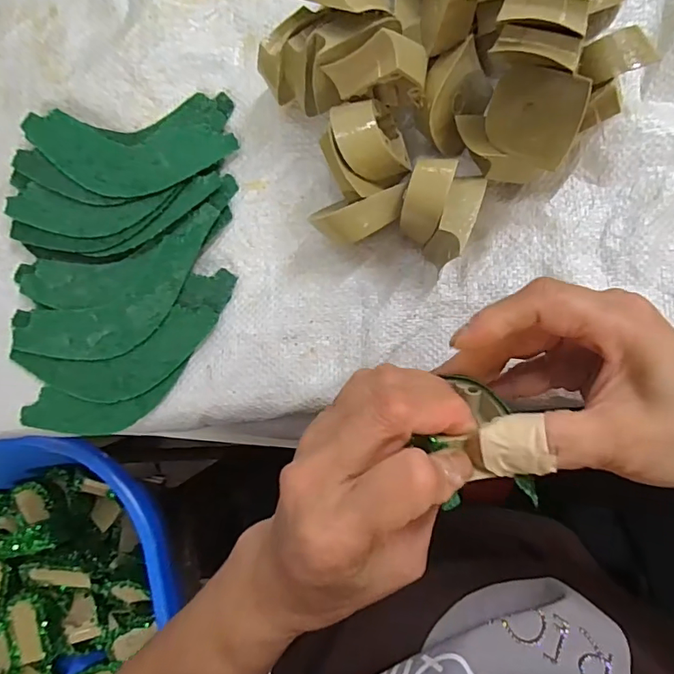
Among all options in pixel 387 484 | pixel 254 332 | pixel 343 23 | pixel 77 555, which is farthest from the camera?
pixel 77 555

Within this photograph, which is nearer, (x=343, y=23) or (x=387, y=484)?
(x=387, y=484)

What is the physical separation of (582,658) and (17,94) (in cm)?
47.4

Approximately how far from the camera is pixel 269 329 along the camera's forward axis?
300 mm

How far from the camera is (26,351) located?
325 millimetres

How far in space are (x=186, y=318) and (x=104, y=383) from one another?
65 mm

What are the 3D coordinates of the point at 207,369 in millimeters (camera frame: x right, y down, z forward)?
(-77, 19, 307)

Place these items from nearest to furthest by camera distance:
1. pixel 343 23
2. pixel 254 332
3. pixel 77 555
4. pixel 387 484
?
1. pixel 387 484
2. pixel 343 23
3. pixel 254 332
4. pixel 77 555

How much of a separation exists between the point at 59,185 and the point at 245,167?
11.8cm

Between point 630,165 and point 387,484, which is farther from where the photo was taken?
point 630,165

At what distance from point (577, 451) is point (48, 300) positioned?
1.036 feet

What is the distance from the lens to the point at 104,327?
0.317 metres

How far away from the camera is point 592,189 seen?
0.271m

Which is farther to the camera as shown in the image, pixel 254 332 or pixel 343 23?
pixel 254 332

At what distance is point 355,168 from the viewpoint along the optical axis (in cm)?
24.9

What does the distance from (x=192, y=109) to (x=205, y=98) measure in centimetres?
1.2

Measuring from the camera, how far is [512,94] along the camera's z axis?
9.38 inches

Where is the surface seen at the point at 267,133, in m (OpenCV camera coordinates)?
(-0.043, -0.129, 0.309)

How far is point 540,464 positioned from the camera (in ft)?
0.569

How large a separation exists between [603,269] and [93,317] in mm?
307

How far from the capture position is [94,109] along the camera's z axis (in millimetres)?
332

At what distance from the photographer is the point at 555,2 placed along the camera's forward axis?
0.209 m

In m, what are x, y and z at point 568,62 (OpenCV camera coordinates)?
(0.105, -0.124, 0.209)
